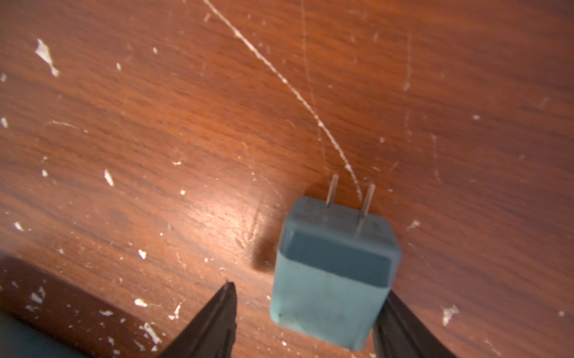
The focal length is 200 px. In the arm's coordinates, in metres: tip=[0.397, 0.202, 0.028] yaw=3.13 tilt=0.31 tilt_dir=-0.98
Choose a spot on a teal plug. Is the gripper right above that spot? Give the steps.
Teal plug: pixel (339, 250)
Going straight down, the gripper lands at: (294, 294)
Error right in the image ≈ 0.019 m
Error up in the image ≈ 0.032 m
Image right, in the arm's axes = (cos(yaw), sin(yaw)) = (cos(3.13), sin(3.13)) = (-1.000, 0.012)
Image up, in the arm's axes = (-sin(yaw), cos(yaw)) = (-0.012, -1.000)
Move = error right × image right + error up × image up = 0.019 × (-1.000, 0.012) + 0.032 × (-0.012, -1.000) = (-0.019, -0.032) m
Goal = tip + move = (0.397, 0.202) + (-0.019, -0.032) = (0.378, 0.170) m
Length of the move = √((-0.019)² + (-0.032)²) = 0.037 m
Lined up (within 0.02 m)? 0.037 ≥ 0.02, so no
